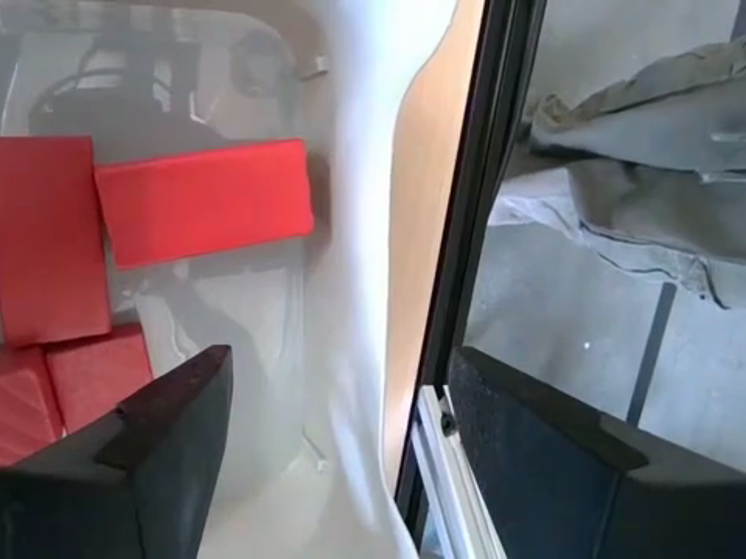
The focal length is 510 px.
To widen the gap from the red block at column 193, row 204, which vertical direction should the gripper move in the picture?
Down
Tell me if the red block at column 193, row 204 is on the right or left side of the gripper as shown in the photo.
Left
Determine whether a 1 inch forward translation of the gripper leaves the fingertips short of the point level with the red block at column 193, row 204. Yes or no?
Yes
